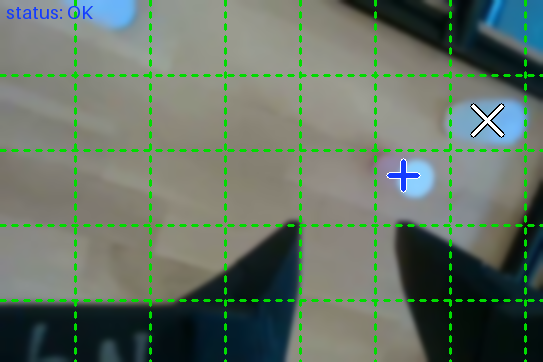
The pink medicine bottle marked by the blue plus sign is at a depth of 0.23 m.
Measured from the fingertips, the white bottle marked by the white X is 0.18 m away.
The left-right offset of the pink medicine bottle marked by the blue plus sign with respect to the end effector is 0.05 m right.
